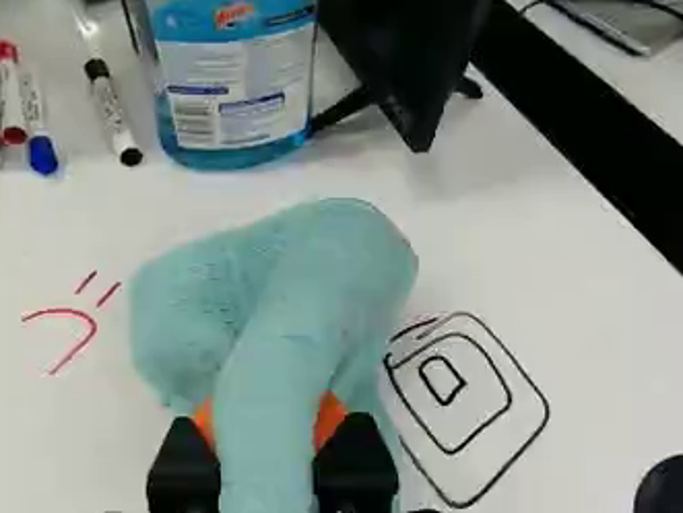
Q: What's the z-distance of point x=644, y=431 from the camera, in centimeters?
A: Approximately 27.9 cm.
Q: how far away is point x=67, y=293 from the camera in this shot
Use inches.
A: Approximately 11.2 in.
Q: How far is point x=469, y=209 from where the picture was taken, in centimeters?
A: Approximately 36.5 cm.
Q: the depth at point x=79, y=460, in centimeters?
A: Approximately 22.7 cm.
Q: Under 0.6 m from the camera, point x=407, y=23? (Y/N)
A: Y.
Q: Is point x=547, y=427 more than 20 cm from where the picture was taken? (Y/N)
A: Y.
